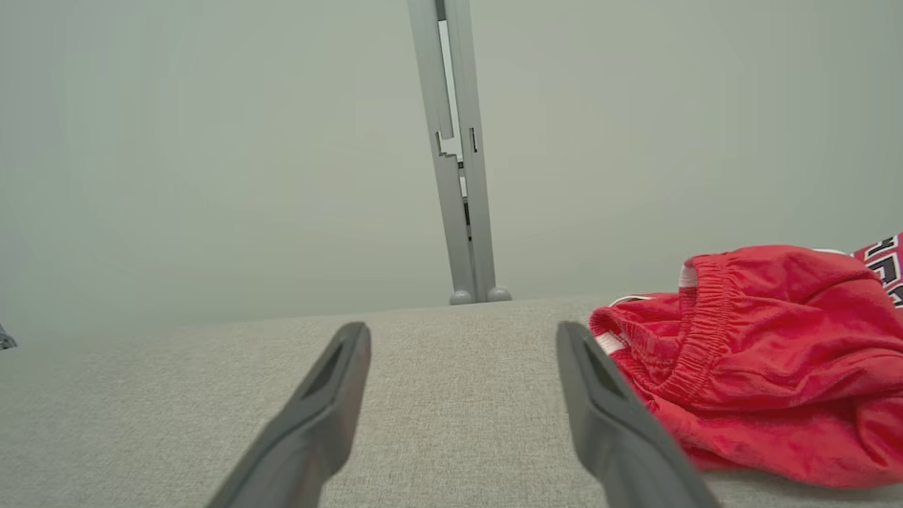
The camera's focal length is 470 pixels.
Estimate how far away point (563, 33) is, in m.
0.60
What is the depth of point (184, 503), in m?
0.28
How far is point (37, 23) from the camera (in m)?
0.66
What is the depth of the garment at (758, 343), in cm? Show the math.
Actual size ≈ 14.0 cm
Endpoints: (705, 255), (846, 487)
Size in the image = √((846 - 705)² + (487 - 255)²) = 271 px
Depth = focal length · actual size / size in the image = 470 · 14.0 / 271 = 24.3 cm
